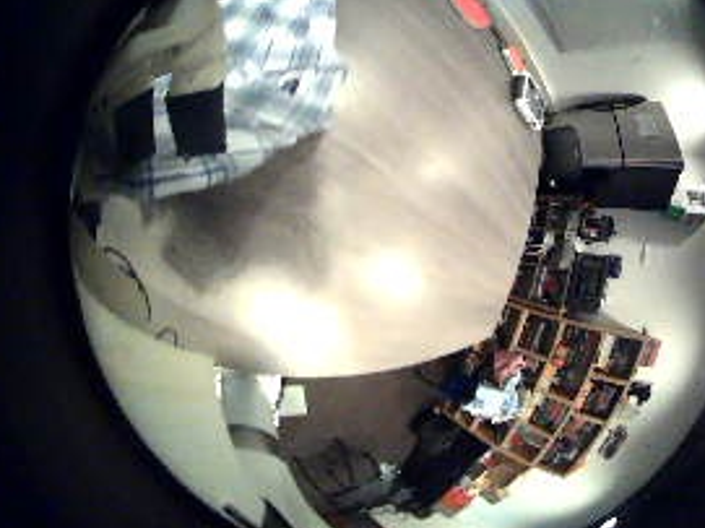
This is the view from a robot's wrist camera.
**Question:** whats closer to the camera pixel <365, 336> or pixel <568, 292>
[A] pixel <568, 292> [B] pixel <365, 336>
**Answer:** B

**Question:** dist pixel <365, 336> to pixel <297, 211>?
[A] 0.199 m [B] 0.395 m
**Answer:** A

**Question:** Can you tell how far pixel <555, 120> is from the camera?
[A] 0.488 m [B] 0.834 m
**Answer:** B

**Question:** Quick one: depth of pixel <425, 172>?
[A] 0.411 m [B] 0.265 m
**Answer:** B

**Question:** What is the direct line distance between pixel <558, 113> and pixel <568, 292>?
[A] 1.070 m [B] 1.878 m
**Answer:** B

